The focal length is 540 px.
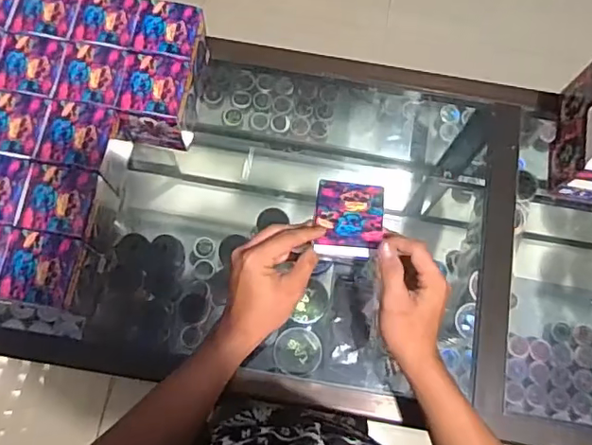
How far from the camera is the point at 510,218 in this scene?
2.187ft

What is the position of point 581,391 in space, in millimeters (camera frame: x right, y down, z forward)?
(591, 350, 1124)

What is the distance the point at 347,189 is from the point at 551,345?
0.82 m

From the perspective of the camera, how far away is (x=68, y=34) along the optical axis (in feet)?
2.02

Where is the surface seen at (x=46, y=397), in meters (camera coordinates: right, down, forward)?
(-0.968, 0.678, 2.107)

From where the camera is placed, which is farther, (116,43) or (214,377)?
(116,43)

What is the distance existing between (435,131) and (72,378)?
1742mm

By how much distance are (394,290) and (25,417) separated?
2.00 metres

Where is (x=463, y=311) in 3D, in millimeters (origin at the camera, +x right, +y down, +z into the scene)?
(245, 131, 792)

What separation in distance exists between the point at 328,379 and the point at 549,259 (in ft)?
2.24

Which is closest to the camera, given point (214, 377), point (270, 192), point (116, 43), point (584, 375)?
point (214, 377)

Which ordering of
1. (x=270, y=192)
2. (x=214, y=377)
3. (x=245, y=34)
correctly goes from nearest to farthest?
(x=214, y=377)
(x=270, y=192)
(x=245, y=34)

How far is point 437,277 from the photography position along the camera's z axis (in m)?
0.53

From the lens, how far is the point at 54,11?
619mm

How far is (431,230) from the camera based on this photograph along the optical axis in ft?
4.23

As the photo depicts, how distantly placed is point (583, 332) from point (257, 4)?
5.046ft

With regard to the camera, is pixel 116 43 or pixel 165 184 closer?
pixel 116 43

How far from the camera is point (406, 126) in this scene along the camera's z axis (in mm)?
1293

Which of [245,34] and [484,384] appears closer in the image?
[484,384]

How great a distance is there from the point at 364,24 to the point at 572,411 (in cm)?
153.3

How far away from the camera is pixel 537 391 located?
113.1 centimetres

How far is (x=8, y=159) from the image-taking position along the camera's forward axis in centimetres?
57.2

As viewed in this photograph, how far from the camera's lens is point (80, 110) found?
23.23 inches
